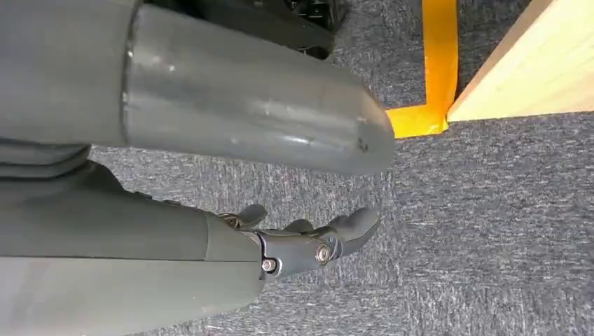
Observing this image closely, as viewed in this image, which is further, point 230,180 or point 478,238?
point 230,180

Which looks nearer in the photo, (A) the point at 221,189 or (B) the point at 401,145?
(B) the point at 401,145

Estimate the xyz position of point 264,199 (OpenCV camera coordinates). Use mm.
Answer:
(-81, 73, 747)

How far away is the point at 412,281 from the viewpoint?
640mm

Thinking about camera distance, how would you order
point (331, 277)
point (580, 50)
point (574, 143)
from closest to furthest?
point (580, 50)
point (574, 143)
point (331, 277)

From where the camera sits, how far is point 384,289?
0.660m

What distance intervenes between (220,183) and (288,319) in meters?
0.379

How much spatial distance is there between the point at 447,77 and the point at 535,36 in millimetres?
428

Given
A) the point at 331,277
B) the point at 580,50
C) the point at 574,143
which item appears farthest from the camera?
the point at 331,277

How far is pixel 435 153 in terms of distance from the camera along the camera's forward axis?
616 mm

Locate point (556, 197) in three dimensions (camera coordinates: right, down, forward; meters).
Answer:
(0.477, 0.050, 0.552)

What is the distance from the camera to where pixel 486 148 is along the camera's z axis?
0.586 m

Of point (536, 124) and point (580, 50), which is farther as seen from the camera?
point (536, 124)

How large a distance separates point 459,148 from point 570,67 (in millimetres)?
332

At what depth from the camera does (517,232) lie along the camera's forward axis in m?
0.574

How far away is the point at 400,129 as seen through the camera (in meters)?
0.635

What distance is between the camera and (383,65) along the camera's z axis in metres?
0.644

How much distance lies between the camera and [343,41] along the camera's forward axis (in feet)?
2.199

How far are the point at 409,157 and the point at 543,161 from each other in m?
0.235

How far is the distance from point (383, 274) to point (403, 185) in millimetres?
202

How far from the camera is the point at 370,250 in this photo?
26.25 inches

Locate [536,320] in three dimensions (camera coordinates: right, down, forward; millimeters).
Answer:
(453, 285, 568)

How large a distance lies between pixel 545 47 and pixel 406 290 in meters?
0.546
